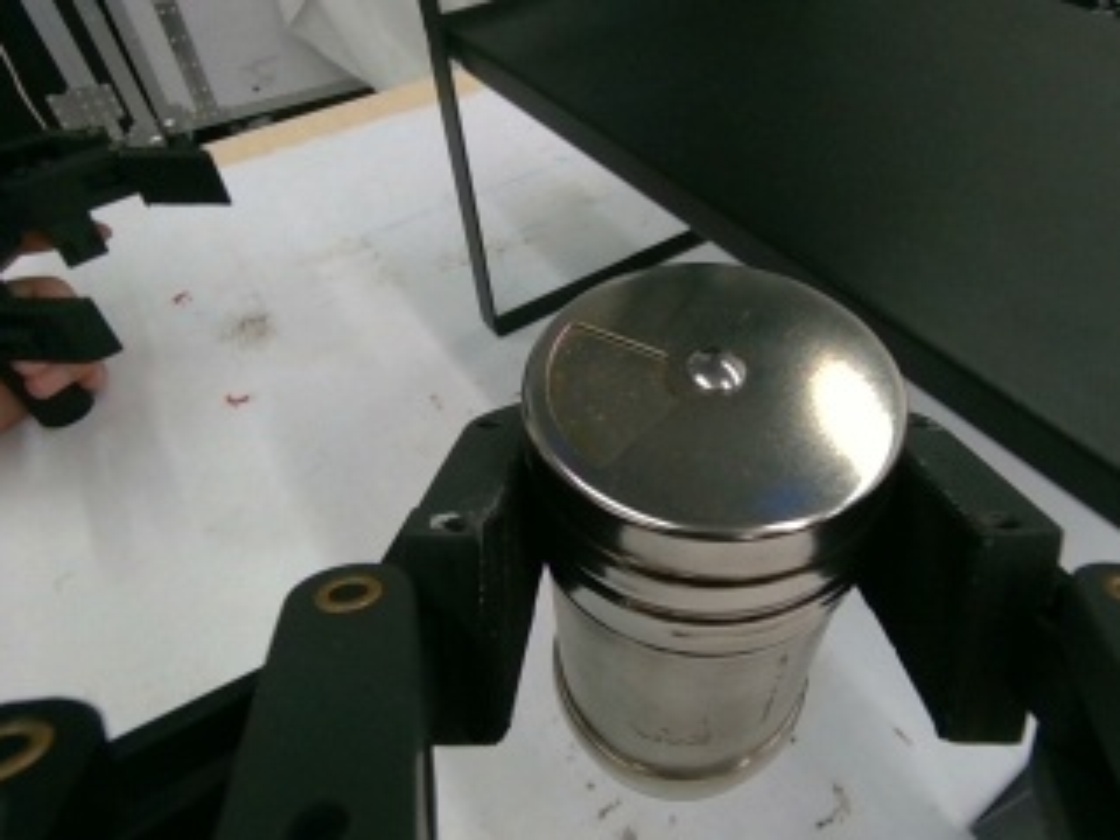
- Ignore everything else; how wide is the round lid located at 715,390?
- Roughly 3.7 centimetres.
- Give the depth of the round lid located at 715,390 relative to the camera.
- Roughly 7.4 centimetres.
